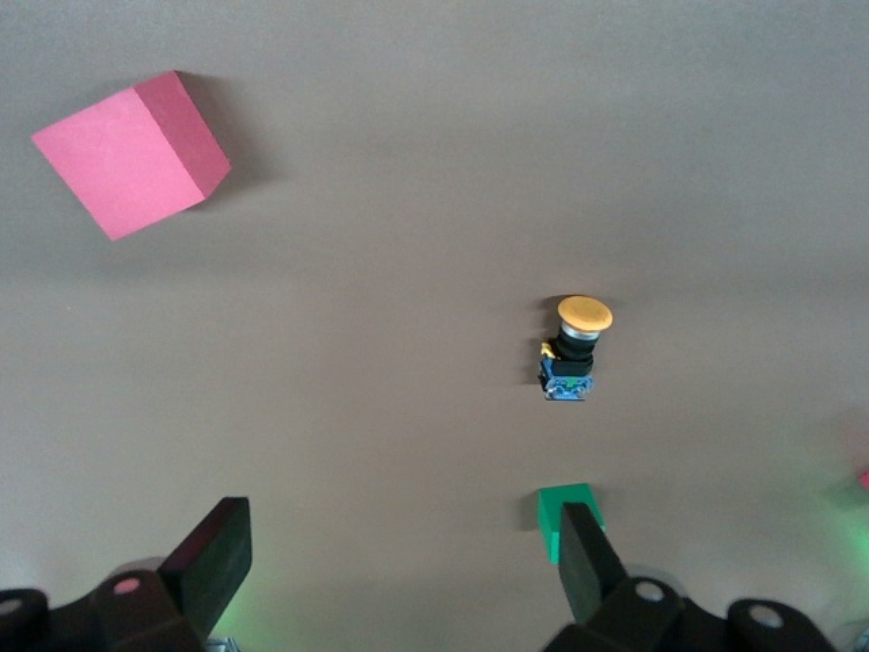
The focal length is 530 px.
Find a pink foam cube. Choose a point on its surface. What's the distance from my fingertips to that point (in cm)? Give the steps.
Where the fingertips would meet: pixel (405, 530), depth ~ 16.4 cm
Pink foam cube: pixel (140, 156), depth ~ 25.9 cm
Ahead = object depth - fingertip depth = 25.9 - 16.4 = 9.5 cm
Right of the fingertips ~ -13.8 cm
Down from the fingertips ~ -14.9 cm
Total distance = sqrt(ahead**2 + right**2 + down**2) = sqrt(9.5**2 + (-13.8)**2 + (-14.9)**2) = 22.4 cm
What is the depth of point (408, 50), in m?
0.294
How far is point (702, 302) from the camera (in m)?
0.404
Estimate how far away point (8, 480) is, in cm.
44.7
